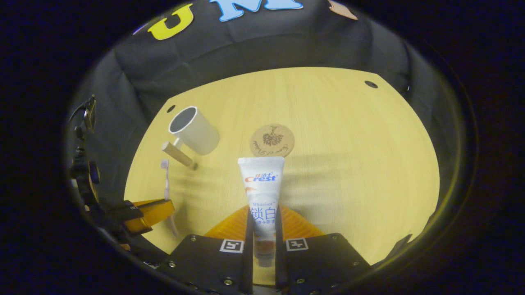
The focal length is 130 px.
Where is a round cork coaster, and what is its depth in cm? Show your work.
Position in the image: (272, 139)
Edge pixels: (250, 140), (294, 140)
Size in the image = 294 − 250 = 44 px
True size ≈ 9.2 cm
Distance = focal length × true size / size in the image = 130 × 9.2 / 44 = 27.2 cm
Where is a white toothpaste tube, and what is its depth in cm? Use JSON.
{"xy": [261, 169], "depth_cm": 11.9}
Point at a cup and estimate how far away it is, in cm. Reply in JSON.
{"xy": [190, 127], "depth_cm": 21.3}
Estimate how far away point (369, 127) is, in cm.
23.2
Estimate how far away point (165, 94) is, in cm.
62.5
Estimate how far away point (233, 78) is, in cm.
48.2
